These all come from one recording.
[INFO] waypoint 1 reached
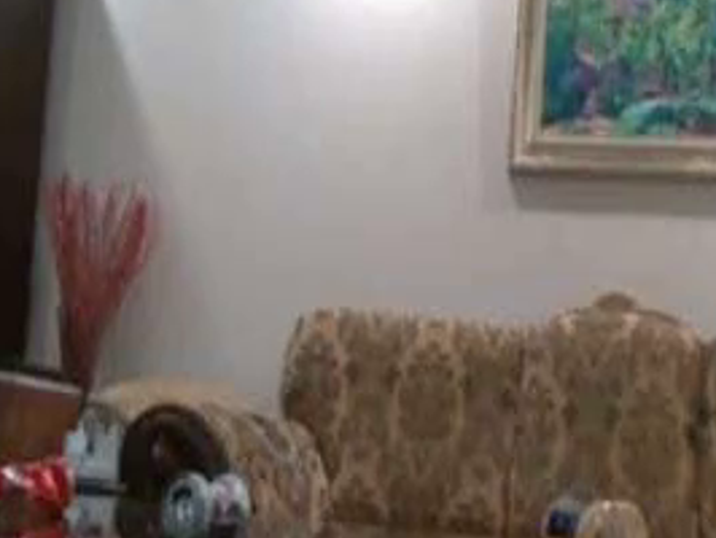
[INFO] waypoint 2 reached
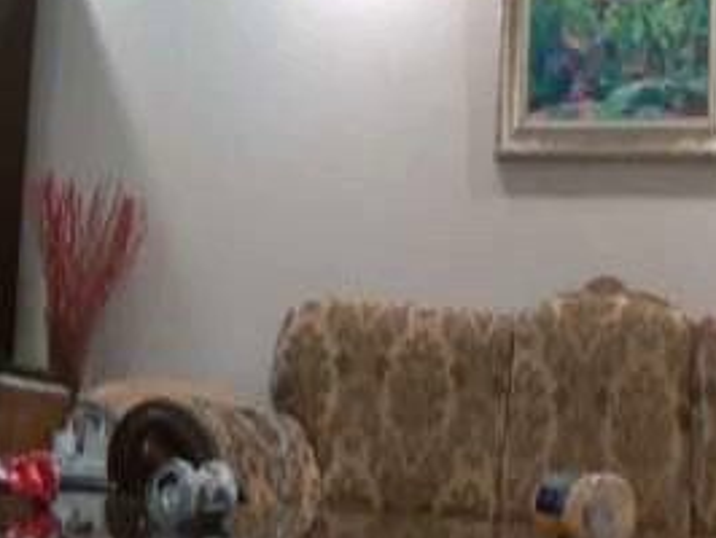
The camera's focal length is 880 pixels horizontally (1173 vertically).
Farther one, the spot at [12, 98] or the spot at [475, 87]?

I'd go with the spot at [12, 98].

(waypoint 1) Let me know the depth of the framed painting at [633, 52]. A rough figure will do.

Looks like 2.8 m.

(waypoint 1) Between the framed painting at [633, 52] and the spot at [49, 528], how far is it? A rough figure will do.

Roughly 2.3 m.

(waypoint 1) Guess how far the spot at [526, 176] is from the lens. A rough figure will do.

2.8 m.

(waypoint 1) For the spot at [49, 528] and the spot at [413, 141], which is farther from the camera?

The spot at [413, 141], it's more distant.

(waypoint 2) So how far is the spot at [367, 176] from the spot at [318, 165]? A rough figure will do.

Around 0.2 m, point to point.

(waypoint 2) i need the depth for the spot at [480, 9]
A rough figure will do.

It's roughly 2.9 m from the lens.

